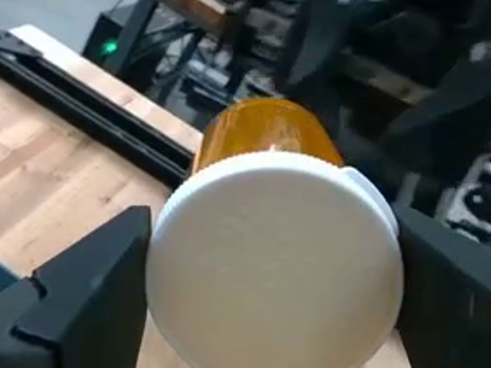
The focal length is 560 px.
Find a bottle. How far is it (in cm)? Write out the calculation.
Location: (275, 265)
Opposite edges: (192, 172), (357, 365)
Size in pixels = sqrt((357 - 192)^2 + (365 - 172)^2) = 254 px
Real size: about 4.4 cm
Depth = focal length * real size / size in pixels = 560 * 4.4 / 254 = 9.7 cm
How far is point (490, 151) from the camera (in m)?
0.282
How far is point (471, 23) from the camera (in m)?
0.281
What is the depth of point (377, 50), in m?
0.301
